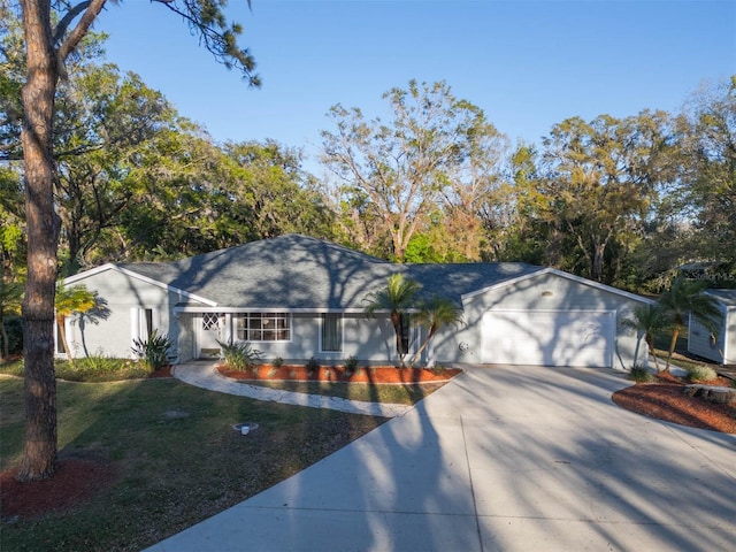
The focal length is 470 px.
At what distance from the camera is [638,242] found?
32.4 meters

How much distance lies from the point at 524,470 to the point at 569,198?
2898 cm

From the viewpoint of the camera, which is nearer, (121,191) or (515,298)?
(515,298)

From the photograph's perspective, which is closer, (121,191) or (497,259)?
(121,191)

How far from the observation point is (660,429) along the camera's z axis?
9484 mm

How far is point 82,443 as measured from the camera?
27.0 ft

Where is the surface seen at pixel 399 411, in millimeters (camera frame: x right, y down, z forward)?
(708, 3024, 10562)

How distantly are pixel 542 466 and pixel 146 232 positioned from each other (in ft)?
85.3

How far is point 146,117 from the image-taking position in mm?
22312

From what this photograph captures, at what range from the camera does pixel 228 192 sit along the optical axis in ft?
96.9

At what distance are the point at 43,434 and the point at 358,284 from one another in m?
11.5

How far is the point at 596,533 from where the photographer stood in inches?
224

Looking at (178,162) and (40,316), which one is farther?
(178,162)

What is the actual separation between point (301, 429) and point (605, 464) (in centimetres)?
538

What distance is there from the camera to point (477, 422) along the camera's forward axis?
9.81 metres

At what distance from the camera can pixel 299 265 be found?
62.5ft

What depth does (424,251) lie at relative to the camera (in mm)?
34281

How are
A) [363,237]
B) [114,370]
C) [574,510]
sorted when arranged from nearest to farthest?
1. [574,510]
2. [114,370]
3. [363,237]

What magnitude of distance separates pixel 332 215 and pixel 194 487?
29.2m

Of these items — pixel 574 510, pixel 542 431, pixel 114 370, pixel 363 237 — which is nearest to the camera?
pixel 574 510

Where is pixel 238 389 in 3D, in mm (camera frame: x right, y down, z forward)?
(-3388, 2966, 12359)

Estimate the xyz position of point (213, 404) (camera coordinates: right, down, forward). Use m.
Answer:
(-3.56, 2.95, 10.88)

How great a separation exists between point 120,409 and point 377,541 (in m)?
7.34
